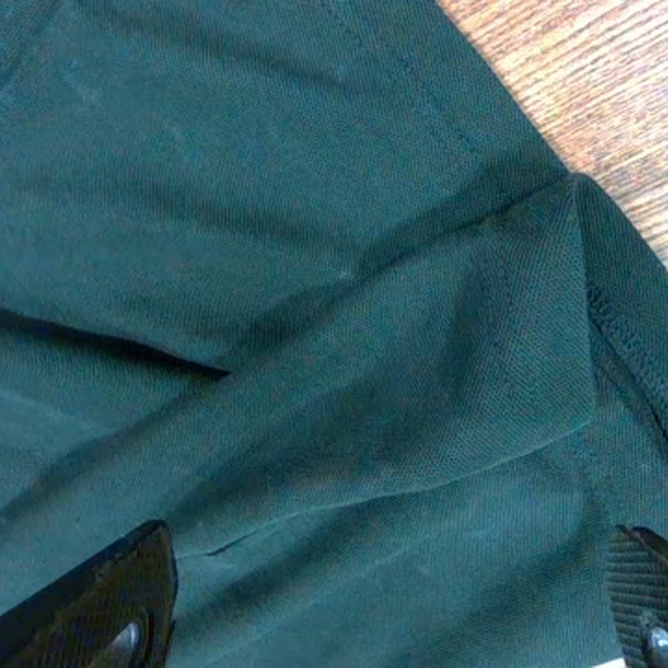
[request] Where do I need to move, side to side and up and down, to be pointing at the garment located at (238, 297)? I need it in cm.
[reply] left 4.8, up 0.8
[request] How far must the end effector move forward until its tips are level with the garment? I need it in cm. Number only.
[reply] 9.0
